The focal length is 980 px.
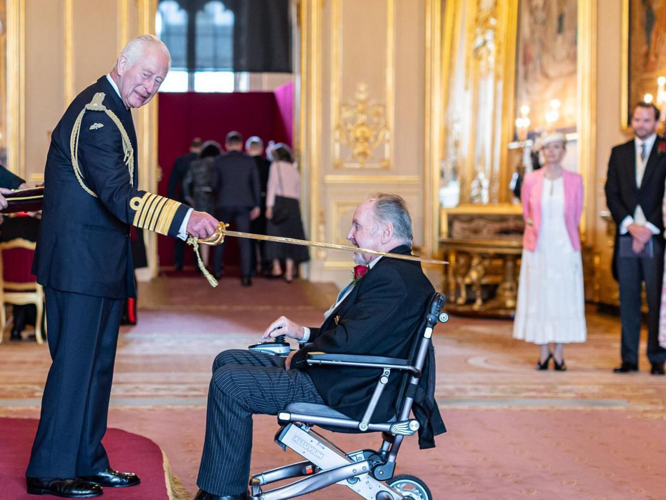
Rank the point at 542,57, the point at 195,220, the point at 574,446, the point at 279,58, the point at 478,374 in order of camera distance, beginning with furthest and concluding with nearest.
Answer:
the point at 279,58, the point at 542,57, the point at 478,374, the point at 574,446, the point at 195,220

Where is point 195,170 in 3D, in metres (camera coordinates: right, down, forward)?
(-1.58, -0.92, 11.23)

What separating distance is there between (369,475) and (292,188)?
305 inches

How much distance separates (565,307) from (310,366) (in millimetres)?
3533

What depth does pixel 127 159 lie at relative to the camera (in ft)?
10.0

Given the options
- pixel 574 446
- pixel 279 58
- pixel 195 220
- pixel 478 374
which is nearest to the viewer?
pixel 195 220

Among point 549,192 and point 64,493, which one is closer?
point 64,493

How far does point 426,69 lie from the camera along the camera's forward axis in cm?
1087

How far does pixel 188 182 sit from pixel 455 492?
327 inches

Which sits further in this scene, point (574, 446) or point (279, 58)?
point (279, 58)

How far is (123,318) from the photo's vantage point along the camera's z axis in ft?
25.9

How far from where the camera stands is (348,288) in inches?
122

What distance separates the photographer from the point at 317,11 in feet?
35.2

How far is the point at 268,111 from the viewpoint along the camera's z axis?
15.2m

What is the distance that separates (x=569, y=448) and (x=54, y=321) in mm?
2281

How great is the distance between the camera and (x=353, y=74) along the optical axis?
35.6 ft

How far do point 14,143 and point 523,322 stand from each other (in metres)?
6.32

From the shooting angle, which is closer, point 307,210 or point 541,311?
point 541,311

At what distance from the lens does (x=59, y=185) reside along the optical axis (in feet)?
9.80

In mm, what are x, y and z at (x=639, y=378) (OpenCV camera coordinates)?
(1841, 771, 5989)

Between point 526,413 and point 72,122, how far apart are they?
2.88 m

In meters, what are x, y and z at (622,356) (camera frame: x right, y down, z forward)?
(1.81, 0.67, 6.21)

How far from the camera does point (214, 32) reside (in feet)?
44.6
